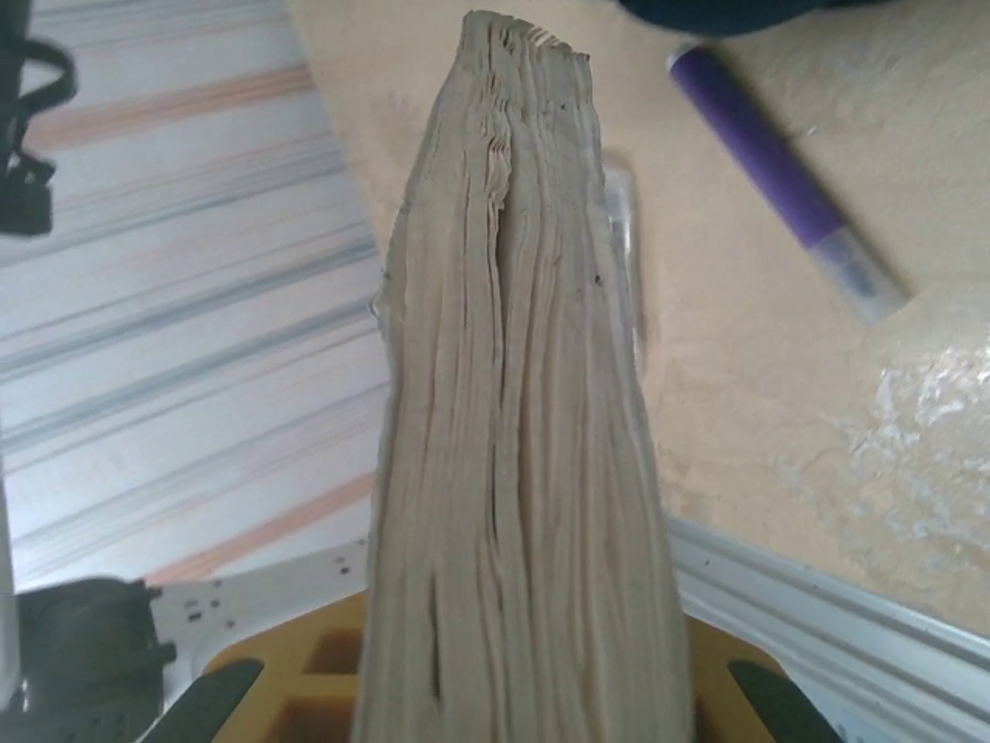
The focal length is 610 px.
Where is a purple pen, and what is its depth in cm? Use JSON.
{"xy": [774, 171], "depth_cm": 23.0}
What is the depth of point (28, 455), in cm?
66.3
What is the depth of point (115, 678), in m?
0.345
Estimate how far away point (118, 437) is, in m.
0.698
